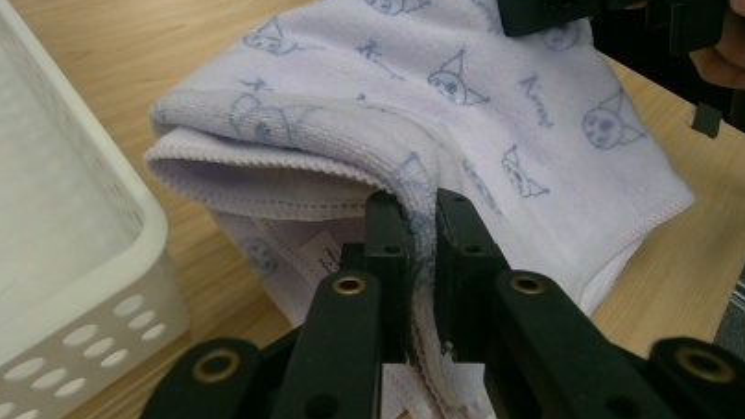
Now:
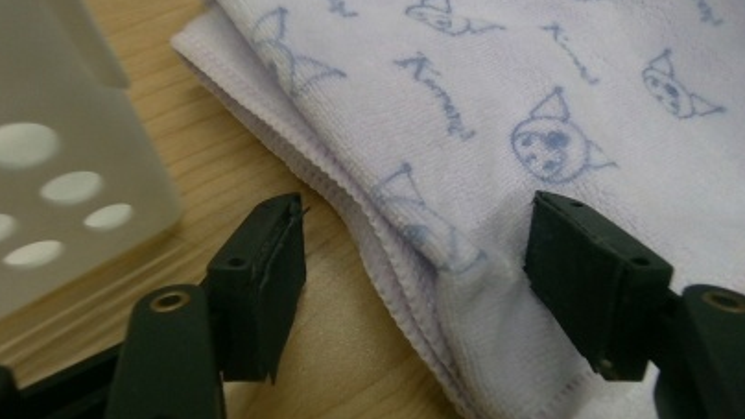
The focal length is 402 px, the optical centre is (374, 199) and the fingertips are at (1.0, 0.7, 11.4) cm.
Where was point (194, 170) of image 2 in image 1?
[195, 295]
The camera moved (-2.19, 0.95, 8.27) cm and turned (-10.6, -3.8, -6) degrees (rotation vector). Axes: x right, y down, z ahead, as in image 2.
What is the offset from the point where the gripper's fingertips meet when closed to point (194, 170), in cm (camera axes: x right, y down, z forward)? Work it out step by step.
Match in image 1: (195, 295)
Lens distortion: small
Corrected for the turn = (195, 295) rotated by (10.6, 3.8, 6) degrees = (225, 201)
Shift in x = 225 - 194 = 31 px
Pixels from centre = 225 - 374 = -149 px
Depth = (focal length · move right - pixels from centre · move ahead) / shift = (402 · (-2.19) - (-149) · 8.27) / 31 = (-880.38 - (-1232.23)) / 31 = 351.85 / 31 = 11.4 cm
Right of the camera = (x - centre x) · depth / focal length = (194 - 374) · 11.4 / 402 = -5.1 cm
Down from the camera = (y - centre y) · depth / focal length = (170 - 199) · 11.4 / 402 = -0.8 cm
From the fingertips = (right, down, depth) - fingertips = (-5.1, -0.8, 11.4) - (1.0, 0.7, 11.4) = (-6.1, -1.5, 0.0) cm
Between the fingers? no
